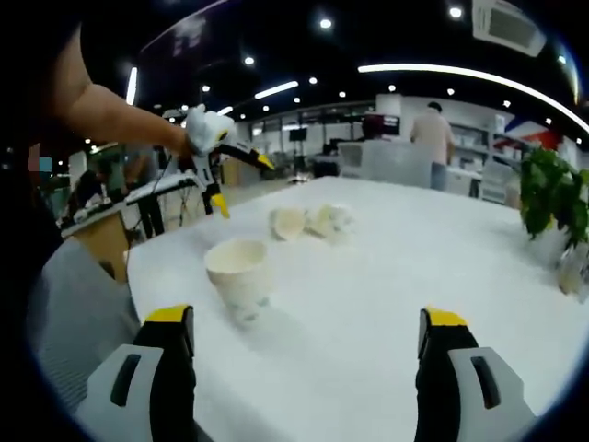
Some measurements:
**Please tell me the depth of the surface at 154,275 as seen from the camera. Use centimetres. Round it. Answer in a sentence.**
The camera sees the surface at 154,275 at a depth of 31 cm.

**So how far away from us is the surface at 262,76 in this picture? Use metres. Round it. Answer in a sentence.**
The depth of the surface at 262,76 is 3.48 m.

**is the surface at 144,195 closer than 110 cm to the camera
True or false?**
true

